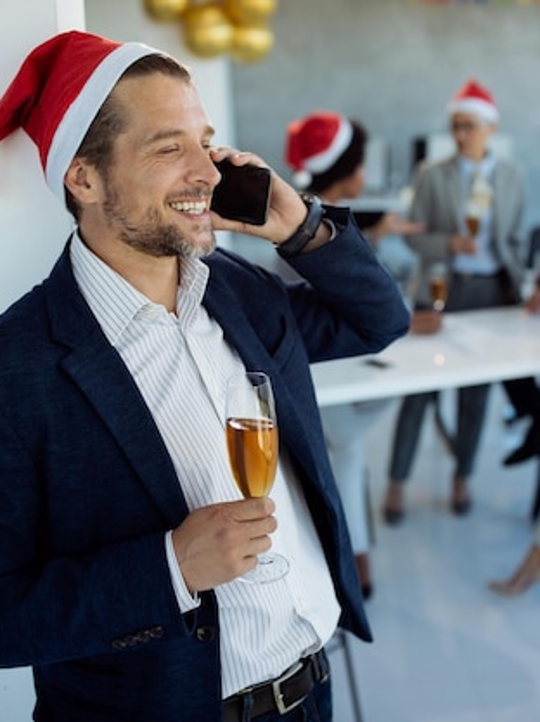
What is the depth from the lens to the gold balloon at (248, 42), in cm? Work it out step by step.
Edge pixels: (230, 44), (273, 44)
Actual size across the view: about 23.2 cm
Size in pixels = 273 - 230 = 43 px
Focal length: about 970 px
Depth = focal length * actual size / size in pixels = 970 * 23.2 / 43 = 523.3 cm
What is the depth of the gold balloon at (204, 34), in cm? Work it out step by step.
Edge pixels: (207, 4), (207, 58)
Actual size across the view: about 27.0 cm
Size in pixels = 58 - 4 = 54 px
Depth = focal length * actual size / size in pixels = 970 * 27.0 / 54 = 485.0 cm
